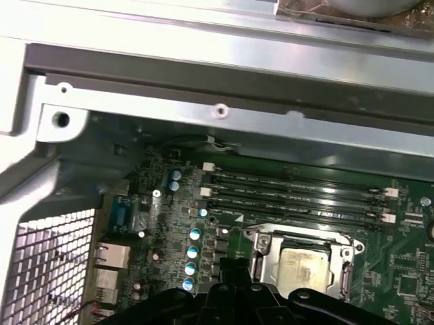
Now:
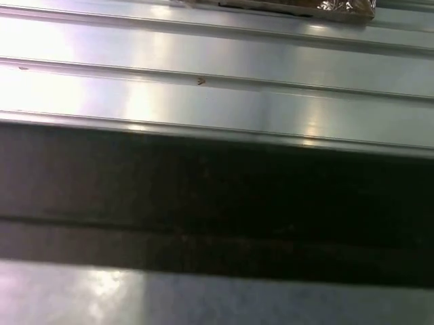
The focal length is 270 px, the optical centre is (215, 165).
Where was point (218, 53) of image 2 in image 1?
[312, 58]
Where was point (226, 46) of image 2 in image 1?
[318, 52]
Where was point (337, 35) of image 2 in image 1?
[408, 47]
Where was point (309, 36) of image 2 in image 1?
[385, 47]
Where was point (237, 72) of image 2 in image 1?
[326, 73]
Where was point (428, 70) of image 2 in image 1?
out of view
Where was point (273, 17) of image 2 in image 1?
[357, 31]
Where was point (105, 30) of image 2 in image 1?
[225, 36]
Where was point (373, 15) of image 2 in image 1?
out of view
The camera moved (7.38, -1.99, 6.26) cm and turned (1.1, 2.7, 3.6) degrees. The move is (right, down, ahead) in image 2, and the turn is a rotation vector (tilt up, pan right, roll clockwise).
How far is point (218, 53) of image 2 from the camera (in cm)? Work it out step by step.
Same point in image 1: (312, 58)
Lens distortion: small
Without the rotation = (312, 58) rotated by (-1.1, -2.7, -3.6) degrees = (291, 60)
Parallax in x = 291 - 218 = 73 px
Pixels from centre = 291 - 215 = 76 px
Depth = (focal length * move right - pixels from centre * move ahead) / parallax = (270 * 7.38 - 76 * 6.26) / 73 = (1992.6 - 475.76) / 73 = 1516.84 / 73 = 20.8 cm
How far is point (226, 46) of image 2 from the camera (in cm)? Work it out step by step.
Same point in image 1: (318, 52)
Lens distortion: small
Without the rotation = (318, 52) rotated by (-1.1, -2.7, -3.6) degrees = (296, 54)
Parallax in x = 296 - 226 = 70 px
Pixels from centre = 296 - 215 = 81 px
Depth = (focal length * move right - pixels from centre * move ahead) / parallax = (270 * 7.38 - 81 * 6.26) / 70 = (1992.6 - 507.06) / 70 = 1485.54 / 70 = 21.2 cm
